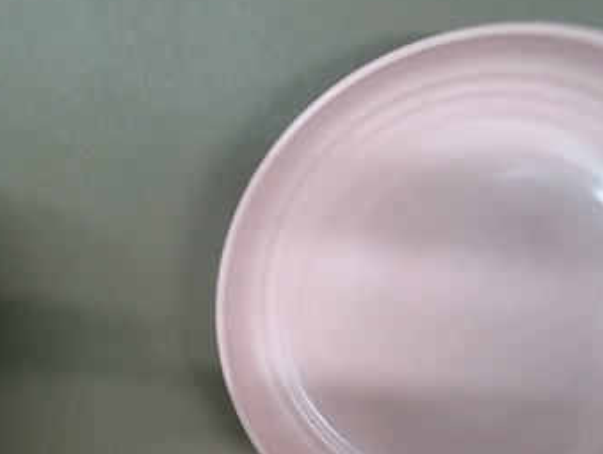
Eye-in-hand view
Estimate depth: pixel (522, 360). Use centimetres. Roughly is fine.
26 centimetres
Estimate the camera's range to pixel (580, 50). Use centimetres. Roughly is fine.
24 centimetres
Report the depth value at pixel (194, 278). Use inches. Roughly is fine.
11 inches
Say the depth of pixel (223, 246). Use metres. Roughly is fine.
0.26 metres
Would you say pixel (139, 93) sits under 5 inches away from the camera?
no
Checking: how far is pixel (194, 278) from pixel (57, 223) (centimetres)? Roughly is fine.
6 centimetres
